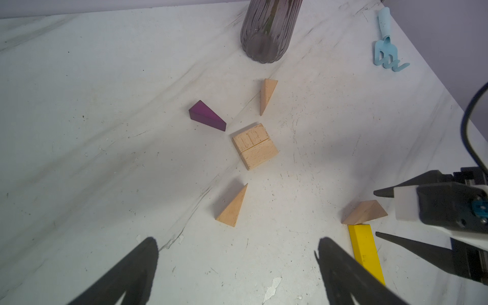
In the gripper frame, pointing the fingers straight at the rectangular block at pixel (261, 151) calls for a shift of 0.035 metres right and 0.041 metres down.
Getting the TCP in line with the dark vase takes 0.056 metres right and 0.147 metres up.
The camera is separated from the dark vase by 0.317 metres.
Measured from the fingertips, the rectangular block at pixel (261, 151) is 0.196 metres away.
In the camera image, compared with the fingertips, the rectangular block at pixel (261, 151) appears higher.
